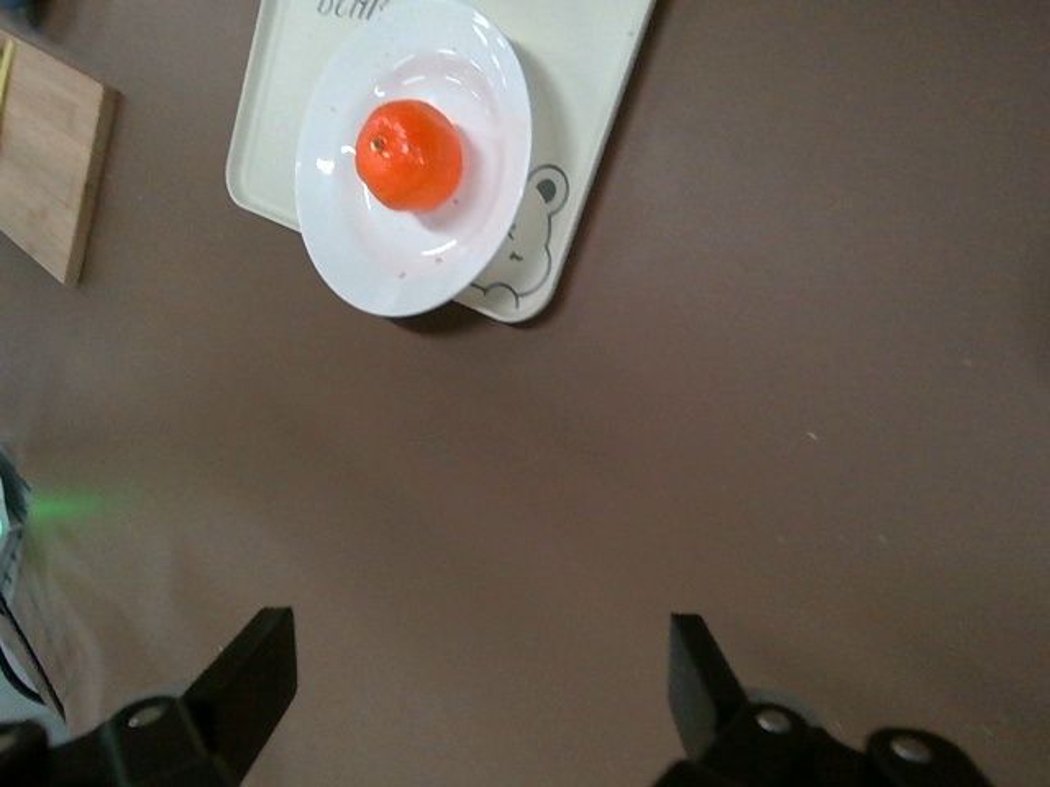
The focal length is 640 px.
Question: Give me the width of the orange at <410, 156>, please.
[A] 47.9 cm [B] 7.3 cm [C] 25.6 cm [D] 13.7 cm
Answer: B

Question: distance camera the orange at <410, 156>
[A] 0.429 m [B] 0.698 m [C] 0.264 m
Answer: A

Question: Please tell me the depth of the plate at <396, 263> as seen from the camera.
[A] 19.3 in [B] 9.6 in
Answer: A

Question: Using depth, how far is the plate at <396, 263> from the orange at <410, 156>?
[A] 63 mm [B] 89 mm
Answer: B

